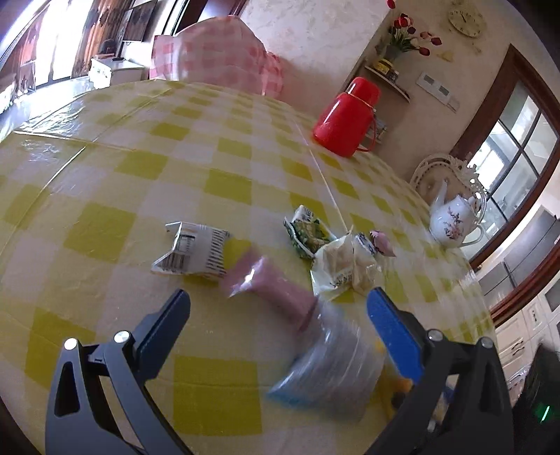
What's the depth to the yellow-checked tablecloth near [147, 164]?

Somewhere near 21.4 centimetres.

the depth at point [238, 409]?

That's 10.1 centimetres.

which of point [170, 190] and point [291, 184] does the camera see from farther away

The more distant is point [291, 184].

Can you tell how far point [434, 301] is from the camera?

28.7 centimetres or so.

